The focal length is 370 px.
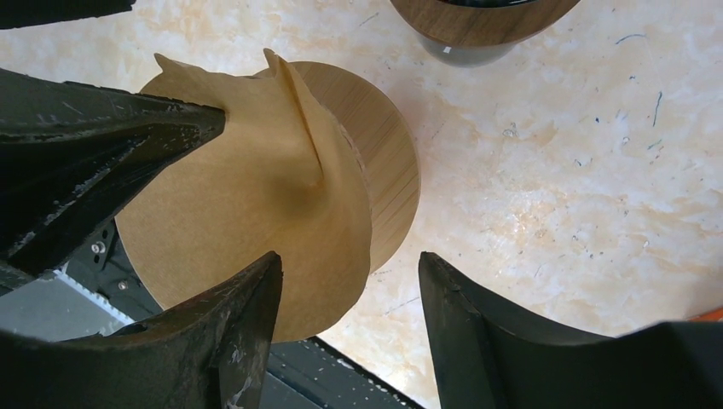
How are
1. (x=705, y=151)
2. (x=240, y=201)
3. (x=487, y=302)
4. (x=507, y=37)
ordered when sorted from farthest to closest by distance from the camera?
(x=705, y=151)
(x=240, y=201)
(x=507, y=37)
(x=487, y=302)

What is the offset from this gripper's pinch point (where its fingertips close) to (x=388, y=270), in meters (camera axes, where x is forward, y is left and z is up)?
(0.198, -0.029, -0.039)

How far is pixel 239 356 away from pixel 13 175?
0.069 metres

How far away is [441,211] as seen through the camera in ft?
1.056

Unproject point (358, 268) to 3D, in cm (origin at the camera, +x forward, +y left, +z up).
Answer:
(12.5, 0.1, -2.1)

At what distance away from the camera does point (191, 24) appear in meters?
0.336

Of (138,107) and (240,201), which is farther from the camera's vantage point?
(240,201)

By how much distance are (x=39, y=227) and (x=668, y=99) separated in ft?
1.183

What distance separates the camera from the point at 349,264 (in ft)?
0.429

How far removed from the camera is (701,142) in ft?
0.871

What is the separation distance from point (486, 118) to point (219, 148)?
0.216 m

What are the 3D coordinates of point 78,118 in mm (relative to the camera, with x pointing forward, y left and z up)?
(84, 65, 20)

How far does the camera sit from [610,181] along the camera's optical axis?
11.22 inches

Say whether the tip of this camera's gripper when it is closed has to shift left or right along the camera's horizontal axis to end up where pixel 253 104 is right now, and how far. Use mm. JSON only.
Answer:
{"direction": "left", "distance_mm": 35}

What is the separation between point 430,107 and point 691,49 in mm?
182

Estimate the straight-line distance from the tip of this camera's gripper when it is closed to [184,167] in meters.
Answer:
0.085

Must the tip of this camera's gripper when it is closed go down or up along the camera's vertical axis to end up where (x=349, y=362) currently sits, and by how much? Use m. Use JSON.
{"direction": "down", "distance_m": 0.140}

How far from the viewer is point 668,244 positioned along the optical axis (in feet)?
0.937

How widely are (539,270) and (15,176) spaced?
33.2 centimetres

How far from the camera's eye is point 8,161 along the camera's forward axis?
8.1 centimetres

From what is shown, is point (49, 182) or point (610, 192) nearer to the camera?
point (49, 182)

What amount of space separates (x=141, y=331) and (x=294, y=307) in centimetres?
7.1

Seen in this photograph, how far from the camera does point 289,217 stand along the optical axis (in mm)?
180

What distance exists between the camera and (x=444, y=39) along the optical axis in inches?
6.31

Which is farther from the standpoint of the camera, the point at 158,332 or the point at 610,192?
the point at 610,192

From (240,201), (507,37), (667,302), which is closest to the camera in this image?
(507,37)

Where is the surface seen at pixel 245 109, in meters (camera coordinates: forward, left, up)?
(0.137, 0.043, 0.036)
